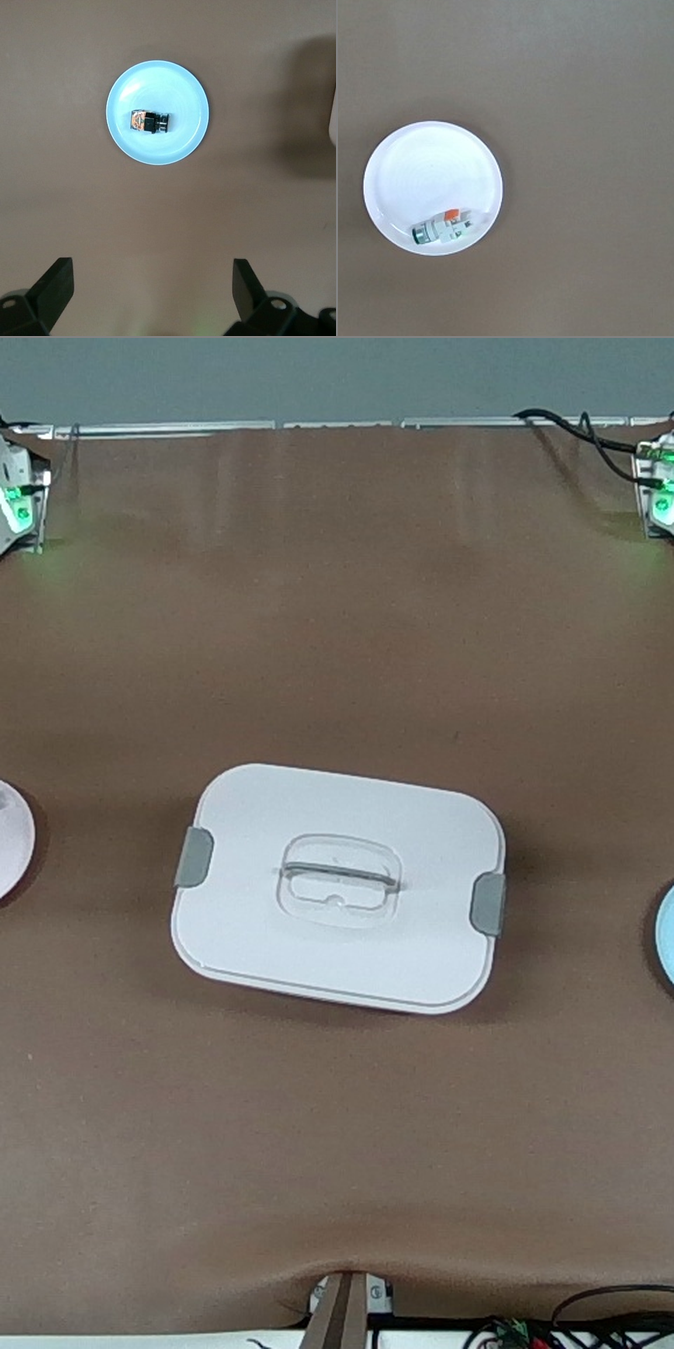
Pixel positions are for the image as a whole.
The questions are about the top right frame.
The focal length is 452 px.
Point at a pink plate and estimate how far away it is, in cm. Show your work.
Location: (418, 170)
Opposite edges: (384, 139), (481, 237)
Apparent size = sqrt((481 - 384)**2 + (237 - 139)**2) = 138 px
Real size ~ 18.4 cm
Distance = focal length * real size / apparent size = 452 * 18.4 / 138 = 60.3 cm
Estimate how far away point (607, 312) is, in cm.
65.2
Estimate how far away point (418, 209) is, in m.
0.615
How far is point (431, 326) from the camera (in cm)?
67.0
